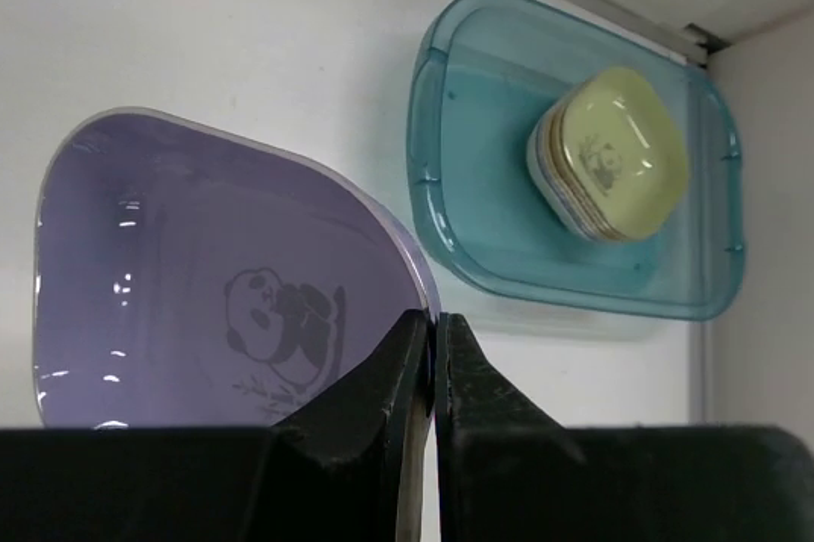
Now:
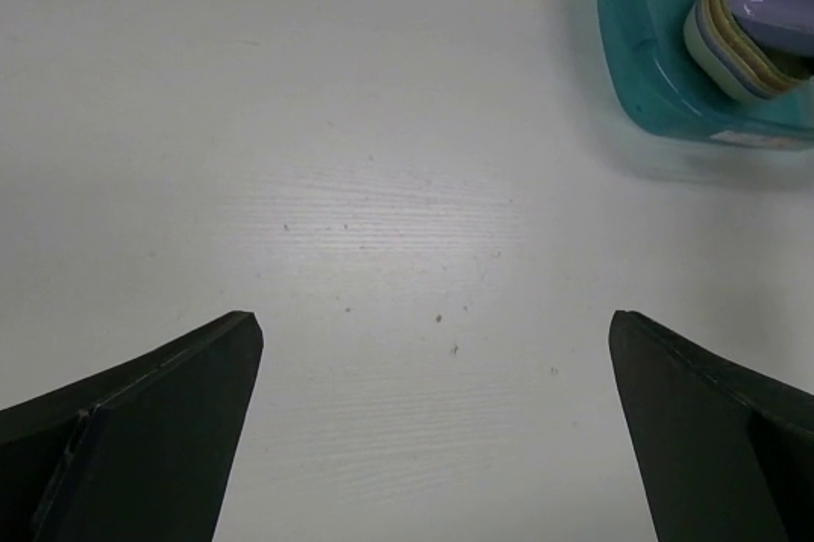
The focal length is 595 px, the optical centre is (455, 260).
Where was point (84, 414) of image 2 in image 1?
on the gripper
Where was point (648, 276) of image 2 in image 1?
hidden
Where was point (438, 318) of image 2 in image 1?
hidden
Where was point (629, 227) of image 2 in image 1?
hidden
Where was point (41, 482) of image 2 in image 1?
on the gripper
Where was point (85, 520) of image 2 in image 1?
on the gripper
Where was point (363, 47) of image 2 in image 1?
[43, 130]
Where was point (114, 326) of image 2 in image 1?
out of view
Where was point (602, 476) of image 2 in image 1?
out of view
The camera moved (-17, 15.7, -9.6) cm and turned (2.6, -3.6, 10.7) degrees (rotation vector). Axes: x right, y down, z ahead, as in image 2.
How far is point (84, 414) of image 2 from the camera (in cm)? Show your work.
Same point in image 1: it moves with the camera, so can't triangulate
Depth ≈ 8.3 cm
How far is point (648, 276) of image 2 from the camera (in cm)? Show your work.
Same point in image 1: hidden, so can't triangulate
Depth ≈ 55.2 cm
